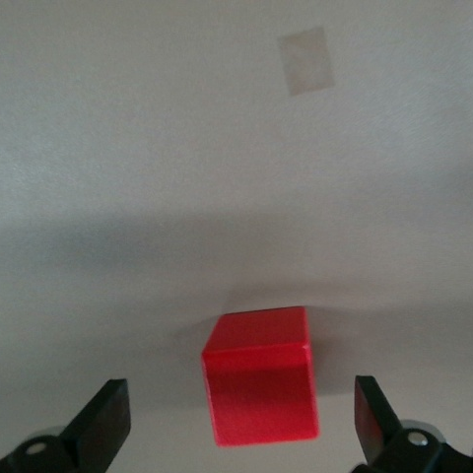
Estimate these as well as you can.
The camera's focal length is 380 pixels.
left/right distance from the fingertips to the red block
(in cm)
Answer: right: 0.6 cm
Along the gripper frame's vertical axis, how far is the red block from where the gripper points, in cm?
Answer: up: 0.9 cm
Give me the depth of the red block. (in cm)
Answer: ~16.6 cm
